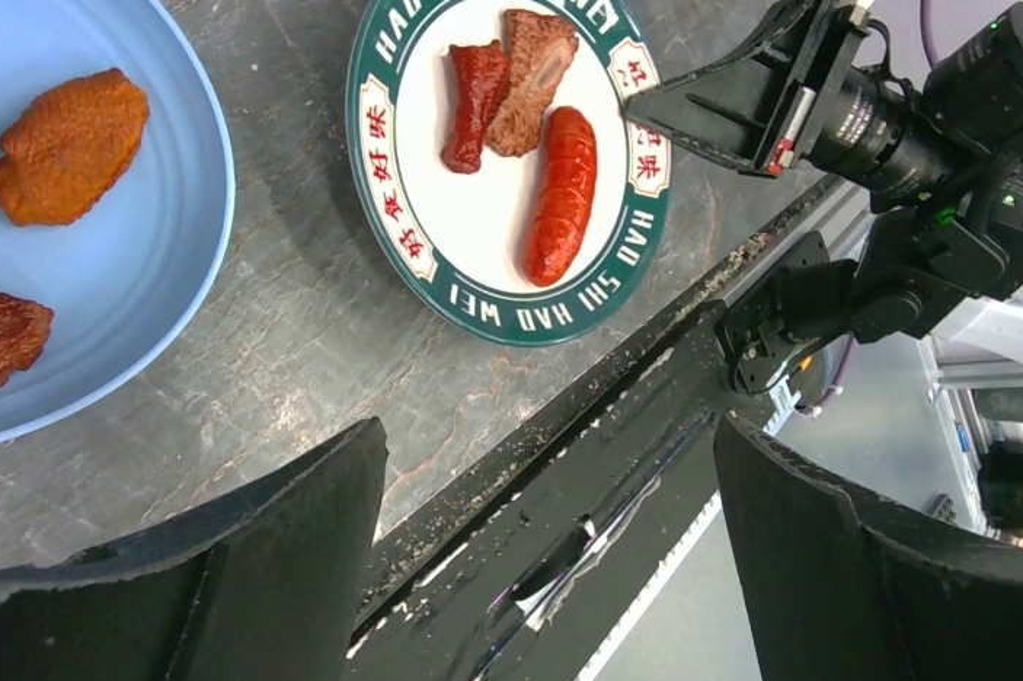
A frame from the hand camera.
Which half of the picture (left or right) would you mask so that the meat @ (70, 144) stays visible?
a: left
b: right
b
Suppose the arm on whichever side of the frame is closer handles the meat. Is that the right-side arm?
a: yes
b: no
b
